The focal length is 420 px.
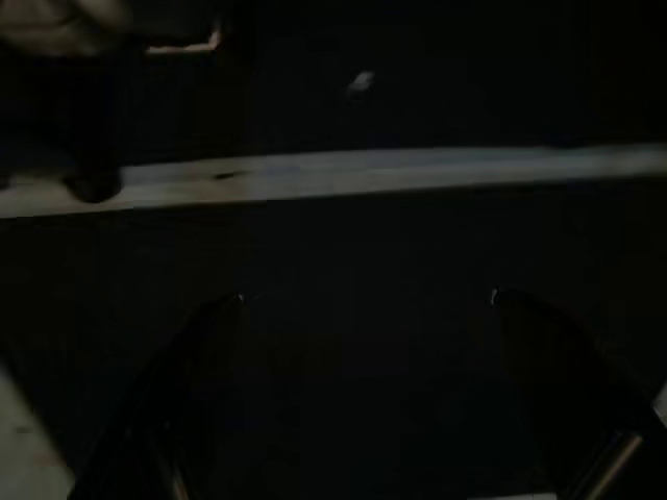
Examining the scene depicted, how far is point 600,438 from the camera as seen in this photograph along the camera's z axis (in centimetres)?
6.7
